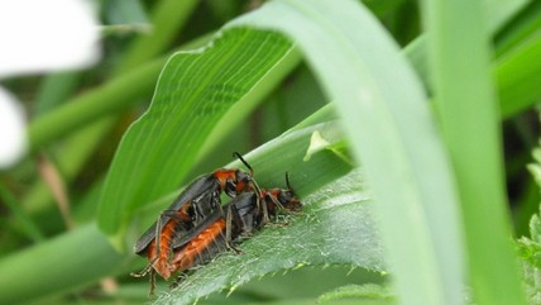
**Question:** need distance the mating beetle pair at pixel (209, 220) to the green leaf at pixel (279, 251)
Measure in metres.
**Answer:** 0.011 m

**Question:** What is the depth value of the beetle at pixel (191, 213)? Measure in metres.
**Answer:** 0.136 m

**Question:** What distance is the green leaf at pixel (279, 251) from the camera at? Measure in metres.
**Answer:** 0.124 m

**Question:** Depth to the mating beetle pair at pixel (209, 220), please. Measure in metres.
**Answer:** 0.133 m

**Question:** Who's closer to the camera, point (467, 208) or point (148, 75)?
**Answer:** point (467, 208)

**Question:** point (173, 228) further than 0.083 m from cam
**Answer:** yes

